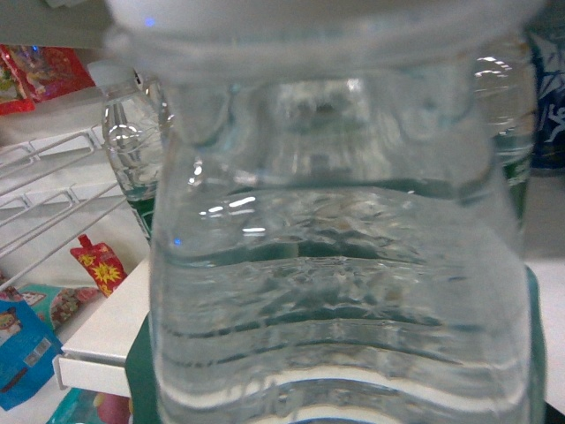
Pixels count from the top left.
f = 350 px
[INFO] the spot at column 88, row 134 vs the spot at column 48, row 71 depth delta: 0.08 meters
[INFO] the spot at column 33, row 146 vs the spot at column 79, row 291 farther: the spot at column 79, row 291
[INFO] the spot at column 45, row 190 range from camera: 0.71 meters
[INFO] the spot at column 11, row 125 z distance from camera: 0.66 meters
[INFO] depth reading for the spot at column 48, row 64: 0.49 meters
